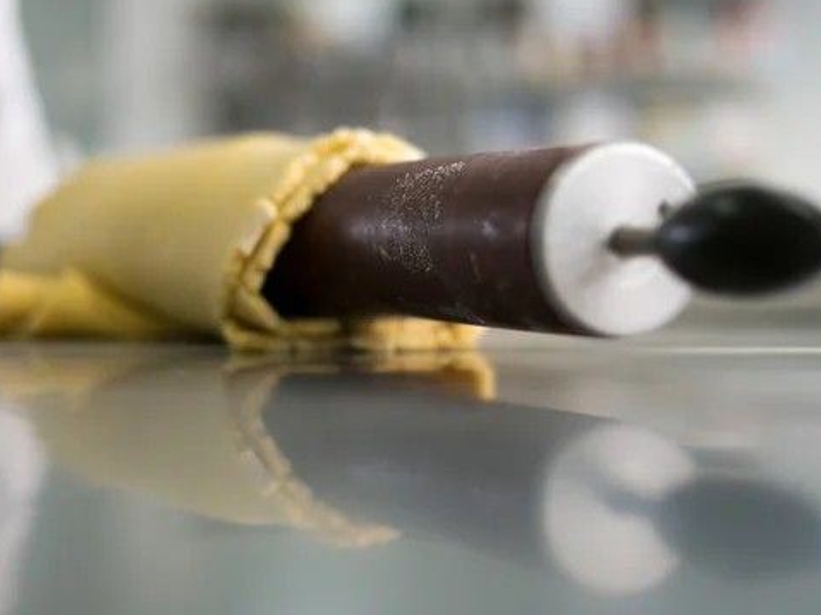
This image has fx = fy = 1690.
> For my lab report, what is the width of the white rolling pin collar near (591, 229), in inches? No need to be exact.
3 in
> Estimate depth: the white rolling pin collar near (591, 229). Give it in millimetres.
640 mm
